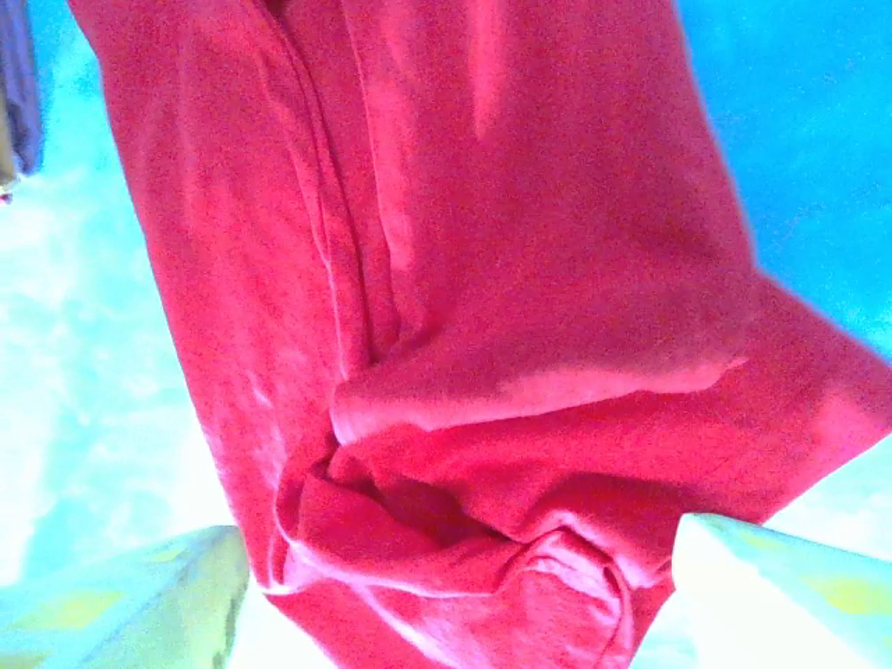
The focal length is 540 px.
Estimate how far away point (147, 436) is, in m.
0.257
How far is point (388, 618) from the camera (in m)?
0.212
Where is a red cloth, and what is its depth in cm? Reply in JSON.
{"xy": [484, 337], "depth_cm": 17.9}
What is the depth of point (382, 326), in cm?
21.0
